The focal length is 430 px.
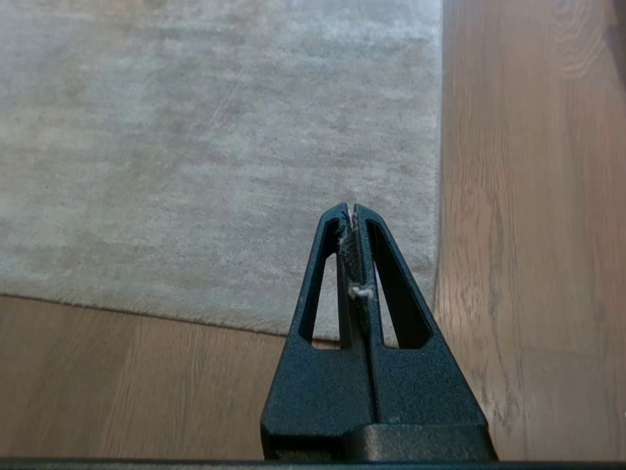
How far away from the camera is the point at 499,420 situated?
64.6 centimetres

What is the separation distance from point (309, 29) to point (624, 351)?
2.998ft

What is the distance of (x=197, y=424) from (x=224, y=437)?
0.046m

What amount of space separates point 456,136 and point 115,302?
2.398ft

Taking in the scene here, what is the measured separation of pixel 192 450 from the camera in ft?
1.908

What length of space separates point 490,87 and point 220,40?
62.5cm

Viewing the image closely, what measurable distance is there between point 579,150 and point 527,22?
15.23 inches

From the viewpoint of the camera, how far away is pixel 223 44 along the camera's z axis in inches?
38.70

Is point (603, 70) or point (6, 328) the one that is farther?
point (603, 70)

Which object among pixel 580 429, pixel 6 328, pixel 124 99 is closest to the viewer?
pixel 580 429

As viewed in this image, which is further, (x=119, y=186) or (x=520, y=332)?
(x=119, y=186)

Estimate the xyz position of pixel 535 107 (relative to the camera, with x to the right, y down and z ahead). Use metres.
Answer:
(0.482, -0.276, 0.912)

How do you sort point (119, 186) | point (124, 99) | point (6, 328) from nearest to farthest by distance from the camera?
point (6, 328) → point (119, 186) → point (124, 99)

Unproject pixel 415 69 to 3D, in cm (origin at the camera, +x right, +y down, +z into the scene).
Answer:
(23.0, -37.2, 95.3)

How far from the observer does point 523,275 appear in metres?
0.746

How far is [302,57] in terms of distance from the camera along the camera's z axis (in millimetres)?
965

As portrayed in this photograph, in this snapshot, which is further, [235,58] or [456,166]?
[235,58]

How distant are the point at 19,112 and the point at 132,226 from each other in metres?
0.389

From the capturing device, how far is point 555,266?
752 millimetres

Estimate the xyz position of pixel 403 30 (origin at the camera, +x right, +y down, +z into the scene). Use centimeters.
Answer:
(21.6, -48.8, 100.9)

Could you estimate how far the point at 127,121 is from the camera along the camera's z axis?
2.897 ft

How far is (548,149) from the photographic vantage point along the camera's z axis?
34.00 inches

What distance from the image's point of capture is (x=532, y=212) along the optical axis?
2.623ft
